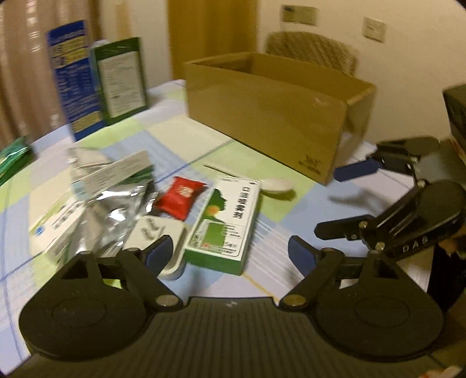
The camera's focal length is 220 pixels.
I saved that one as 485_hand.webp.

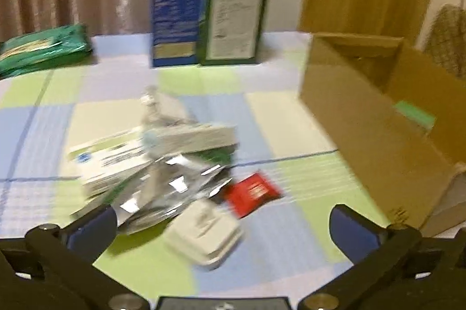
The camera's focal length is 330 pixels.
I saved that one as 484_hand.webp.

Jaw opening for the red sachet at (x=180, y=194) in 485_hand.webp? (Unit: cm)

That'd be about 3.8 cm.

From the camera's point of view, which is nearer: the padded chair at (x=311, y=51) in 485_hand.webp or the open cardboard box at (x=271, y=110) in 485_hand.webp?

The open cardboard box.

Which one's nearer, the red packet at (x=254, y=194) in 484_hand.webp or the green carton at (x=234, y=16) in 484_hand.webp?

It looks like the red packet is nearer.

